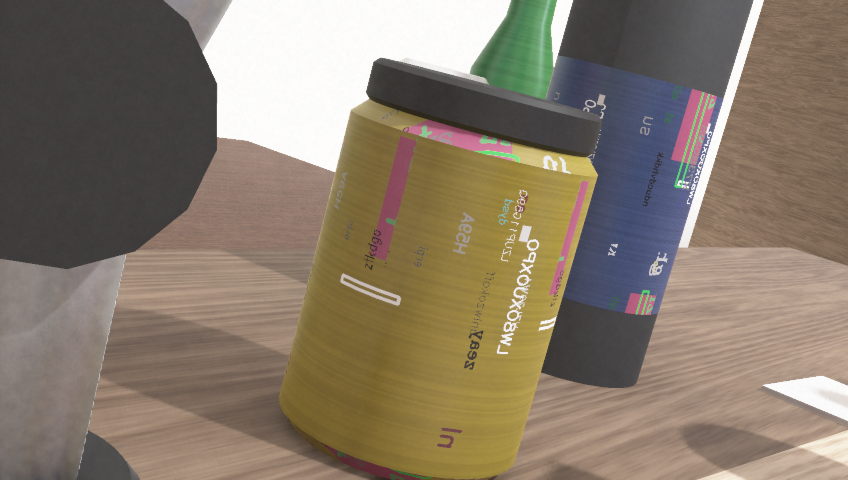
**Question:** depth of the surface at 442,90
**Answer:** 0.343 metres

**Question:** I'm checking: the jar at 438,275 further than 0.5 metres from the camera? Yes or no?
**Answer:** no

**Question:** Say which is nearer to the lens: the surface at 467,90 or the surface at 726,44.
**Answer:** the surface at 467,90

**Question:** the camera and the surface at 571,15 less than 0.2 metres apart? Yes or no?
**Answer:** no

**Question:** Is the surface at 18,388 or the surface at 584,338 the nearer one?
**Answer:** the surface at 18,388

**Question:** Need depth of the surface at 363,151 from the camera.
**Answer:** 0.358 metres

